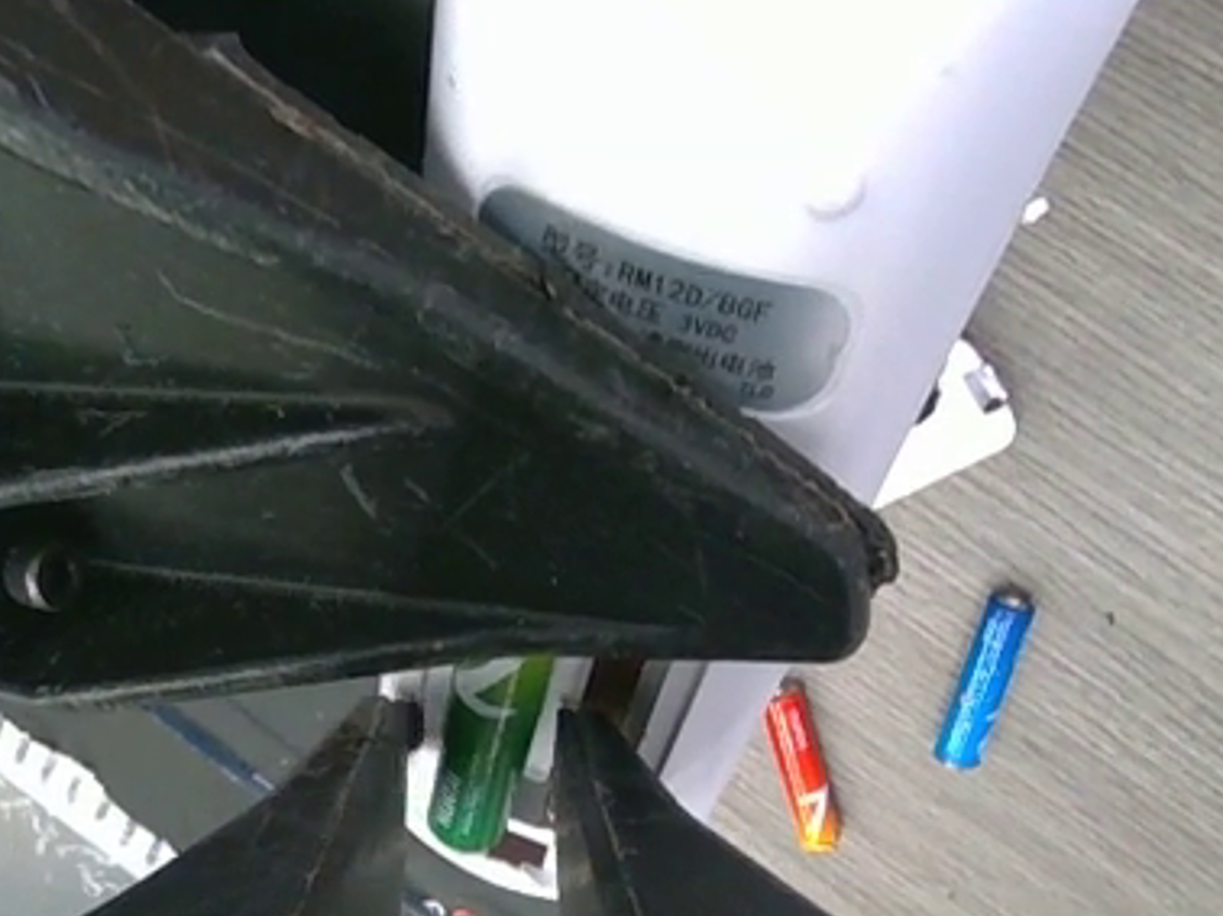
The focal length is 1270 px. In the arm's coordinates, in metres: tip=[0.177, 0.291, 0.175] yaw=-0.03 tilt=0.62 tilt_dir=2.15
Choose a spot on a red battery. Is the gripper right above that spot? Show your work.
Red battery: at (794, 736)
Spot straight below the gripper: (476, 724)
Gap right in the picture ≈ 0.016 m
Gap up in the picture ≈ -0.078 m
Picture right, in the arm's axes = (cos(yaw), sin(yaw)) = (cos(-0.03), sin(-0.03)) = (1.000, -0.030)
Picture up, in the arm's axes = (-sin(yaw), cos(yaw)) = (0.030, 1.000)
Move = gap right × picture right + gap up × picture up = 0.016 × (1.000, -0.030) + (-0.078) × (0.030, 1.000) = (0.014, -0.078) m
New position = tip + move = (0.177, 0.291) + (0.014, -0.078) = (0.191, 0.213) m
Length of the move = √(0.014² + (-0.078)²) = 0.079 m
Lined up (within 0.02 m)? 0.079 ≥ 0.02, so no
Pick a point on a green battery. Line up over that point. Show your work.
Green battery: at (499, 700)
Spot straight below the gripper: (476, 724)
Gap right in the picture ≈ 0.009 m
Gap up in the picture ≈ 0.010 m
Picture right, in the arm's axes = (cos(yaw), sin(yaw)) = (cos(-0.03), sin(-0.03)) = (1.000, -0.030)
Picture up, in the arm's axes = (-sin(yaw), cos(yaw)) = (0.030, 1.000)
Move = gap right × picture right + gap up × picture up = 0.009 × (1.000, -0.030) + 0.010 × (0.030, 1.000) = (0.009, 0.010) m
New position = tip + move = (0.177, 0.291) + (0.009, 0.010) = (0.186, 0.301) m
Length of the move = √(0.009² + 0.010²) = 0.013 m
Lined up to begin with (within 0.02 m)? 0.013 < 0.02, so yes
